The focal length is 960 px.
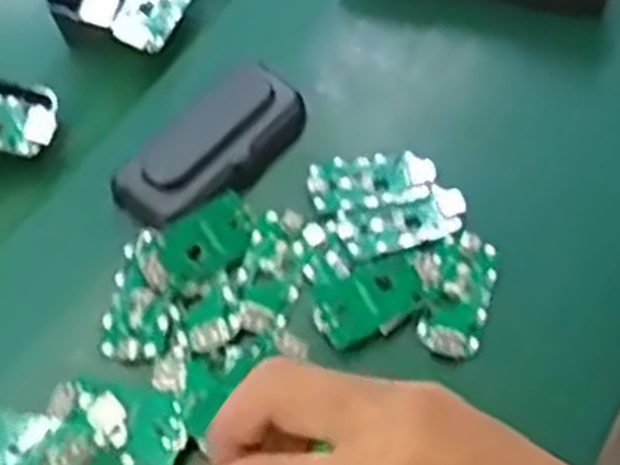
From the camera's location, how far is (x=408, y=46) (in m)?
0.559

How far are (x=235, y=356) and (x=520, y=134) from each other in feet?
0.749

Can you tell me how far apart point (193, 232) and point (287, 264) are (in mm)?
49

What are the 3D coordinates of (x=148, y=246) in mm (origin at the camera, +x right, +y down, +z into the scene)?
(-78, 6, 476)

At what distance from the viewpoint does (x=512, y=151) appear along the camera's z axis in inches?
22.46

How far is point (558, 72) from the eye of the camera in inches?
22.52

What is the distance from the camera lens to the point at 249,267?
1.570ft

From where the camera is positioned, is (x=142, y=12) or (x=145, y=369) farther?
(x=142, y=12)

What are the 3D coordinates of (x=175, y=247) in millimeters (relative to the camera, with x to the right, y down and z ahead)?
(-65, 6, 474)

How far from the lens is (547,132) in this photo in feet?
1.875

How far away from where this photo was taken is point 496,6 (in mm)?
568

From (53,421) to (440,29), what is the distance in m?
0.306

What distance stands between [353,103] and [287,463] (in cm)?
31.0

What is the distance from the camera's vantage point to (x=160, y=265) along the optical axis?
470 millimetres

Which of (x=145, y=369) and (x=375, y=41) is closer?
(x=145, y=369)

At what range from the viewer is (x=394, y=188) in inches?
19.89

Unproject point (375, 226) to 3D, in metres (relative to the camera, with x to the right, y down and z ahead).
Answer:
(0.034, -0.004, 0.490)

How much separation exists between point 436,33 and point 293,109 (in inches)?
4.34

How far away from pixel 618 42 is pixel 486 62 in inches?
3.26

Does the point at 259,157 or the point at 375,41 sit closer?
the point at 259,157

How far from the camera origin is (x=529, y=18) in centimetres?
56.7
